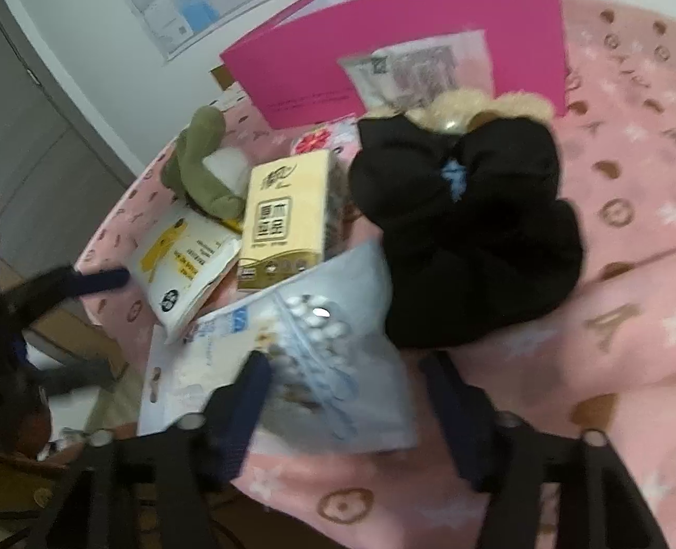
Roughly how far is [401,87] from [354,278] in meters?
0.137

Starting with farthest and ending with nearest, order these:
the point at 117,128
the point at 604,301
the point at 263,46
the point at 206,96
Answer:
1. the point at 117,128
2. the point at 206,96
3. the point at 263,46
4. the point at 604,301

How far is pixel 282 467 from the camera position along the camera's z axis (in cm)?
11.2

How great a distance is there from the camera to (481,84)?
6.21 inches

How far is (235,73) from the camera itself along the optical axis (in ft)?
0.858

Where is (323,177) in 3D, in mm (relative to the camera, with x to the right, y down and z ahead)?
(-7, -46, 148)

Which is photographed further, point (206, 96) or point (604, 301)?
point (206, 96)

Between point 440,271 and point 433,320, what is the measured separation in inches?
0.69

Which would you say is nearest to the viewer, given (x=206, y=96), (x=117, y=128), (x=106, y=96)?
(x=206, y=96)

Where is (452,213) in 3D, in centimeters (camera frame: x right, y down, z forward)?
(4.1, -2.2, 11.1)

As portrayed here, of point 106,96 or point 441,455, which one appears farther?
point 106,96

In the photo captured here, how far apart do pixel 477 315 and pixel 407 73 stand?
0.502ft

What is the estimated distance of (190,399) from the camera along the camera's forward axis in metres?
0.143

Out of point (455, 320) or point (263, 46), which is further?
point (263, 46)

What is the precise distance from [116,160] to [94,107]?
0.285 metres

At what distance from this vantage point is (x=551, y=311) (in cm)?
10.4

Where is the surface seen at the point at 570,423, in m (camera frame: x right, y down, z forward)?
(0.077, 0.049, 0.078)

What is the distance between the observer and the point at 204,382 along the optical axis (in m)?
0.145

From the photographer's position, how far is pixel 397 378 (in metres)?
0.114

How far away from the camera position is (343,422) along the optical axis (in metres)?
0.112

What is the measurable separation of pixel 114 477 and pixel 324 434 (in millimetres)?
81

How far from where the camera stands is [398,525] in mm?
84

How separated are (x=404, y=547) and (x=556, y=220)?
0.414 feet
